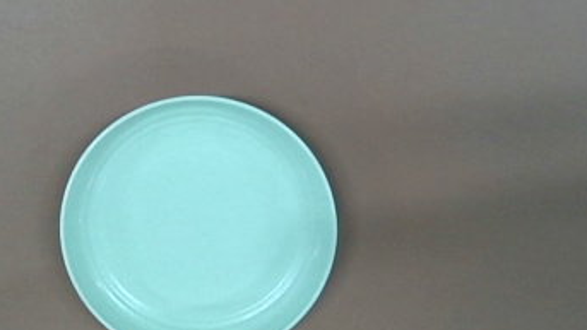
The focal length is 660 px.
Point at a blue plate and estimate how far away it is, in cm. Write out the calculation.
Location: (199, 214)
Opposite edges: (60, 228), (336, 228)
Span in the image = 336 - 60 = 276 px
Real span ~ 19.9 cm
Depth = focal length * real span / span in the image = 660 * 19.9 / 276 = 47.6 cm
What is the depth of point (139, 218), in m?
0.497
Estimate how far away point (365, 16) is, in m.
0.472
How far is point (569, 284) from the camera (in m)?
0.501
